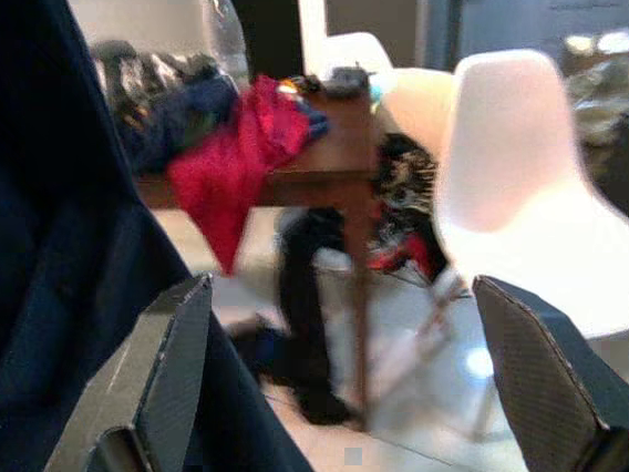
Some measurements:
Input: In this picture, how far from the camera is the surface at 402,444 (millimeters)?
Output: 941 millimeters
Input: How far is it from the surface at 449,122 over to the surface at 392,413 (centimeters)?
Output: 65.4 centimeters
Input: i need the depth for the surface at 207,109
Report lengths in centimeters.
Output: 77.6 centimeters
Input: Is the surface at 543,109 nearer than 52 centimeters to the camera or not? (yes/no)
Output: no
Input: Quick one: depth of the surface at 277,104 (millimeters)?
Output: 853 millimeters
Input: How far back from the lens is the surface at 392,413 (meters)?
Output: 1.003 meters
